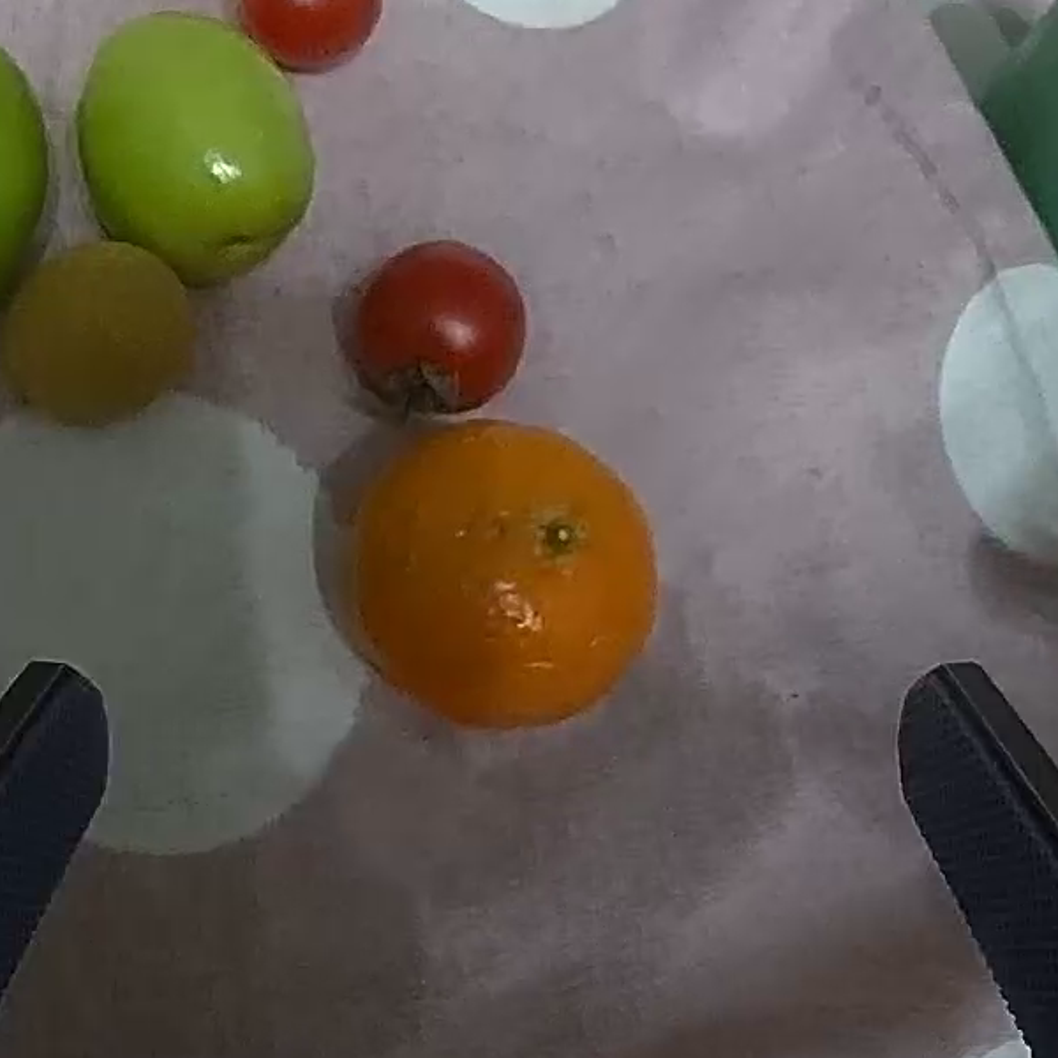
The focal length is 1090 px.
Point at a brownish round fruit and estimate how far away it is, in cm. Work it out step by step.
Location: (96, 334)
Endpoints: (98, 242), (98, 425)
Apparent size = 425 - 242 = 183 px
Physical size: about 2.6 cm
Distance = focal length * physical size / apparent size = 1090 * 2.6 / 183 = 15.5 cm
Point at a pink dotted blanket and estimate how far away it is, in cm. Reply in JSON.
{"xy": [695, 845], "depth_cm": 16.4}
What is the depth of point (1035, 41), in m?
0.27
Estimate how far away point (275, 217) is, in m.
0.16
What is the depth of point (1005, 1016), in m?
0.13
